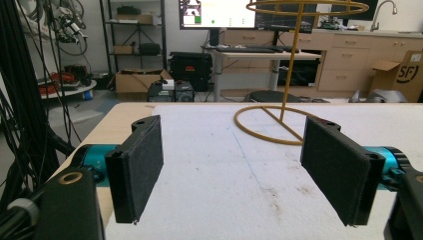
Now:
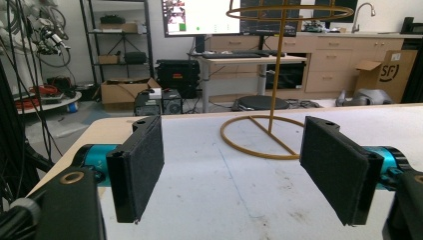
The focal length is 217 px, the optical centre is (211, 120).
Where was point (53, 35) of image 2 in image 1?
[72, 24]
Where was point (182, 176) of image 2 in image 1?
[199, 153]
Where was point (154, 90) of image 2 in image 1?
[167, 81]
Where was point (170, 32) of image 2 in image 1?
[185, 24]
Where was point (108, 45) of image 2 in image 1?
[123, 35]
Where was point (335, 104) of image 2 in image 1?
[348, 102]
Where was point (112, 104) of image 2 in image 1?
[125, 93]
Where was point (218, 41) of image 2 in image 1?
[233, 35]
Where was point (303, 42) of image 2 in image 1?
[319, 39]
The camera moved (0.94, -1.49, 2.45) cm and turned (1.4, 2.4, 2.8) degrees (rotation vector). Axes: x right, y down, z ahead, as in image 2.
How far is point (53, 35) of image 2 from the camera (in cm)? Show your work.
Match in image 1: (72, 24)
Lens distortion: small
Without the rotation = (72, 24) rotated by (-1.4, -2.4, -2.8) degrees = (56, 35)
Shift in x = 56 − 53 = 3 px, too small to triangulate
Depth by eye ≈ 236.3 cm
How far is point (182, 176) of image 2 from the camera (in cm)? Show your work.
Match in image 1: (199, 153)
Lens distortion: small
Without the rotation = (199, 153) rotated by (-1.4, -2.4, -2.8) degrees = (192, 159)
Shift in y = 159 − 176 = -17 px
Pixels from centre = 159 − 120 = 39 px
Depth = (focal length × move down − pixels from centre × move ahead) ÷ shift = (217 × (-1.49) − 39 × 2.45) ÷ (-17) = (-323.33 − 95.55) ÷ (-17) = -418.88 ÷ (-17) = 24.6 cm
